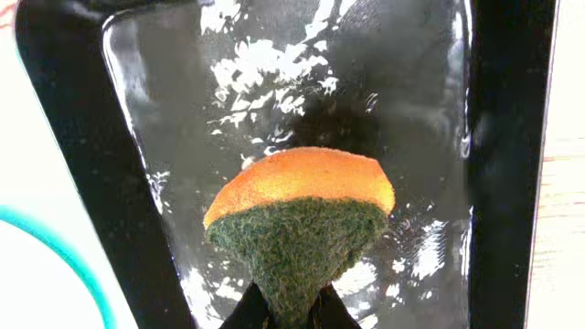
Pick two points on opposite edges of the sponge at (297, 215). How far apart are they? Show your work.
Actual span ≈ 4.4 cm
Endpoints: (251, 271), (349, 154)
Span in the image = √((349 − 251)² + (271 − 154)²) = 153 px
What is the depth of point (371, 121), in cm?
14.2
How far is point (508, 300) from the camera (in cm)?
13.2
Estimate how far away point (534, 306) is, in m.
0.17
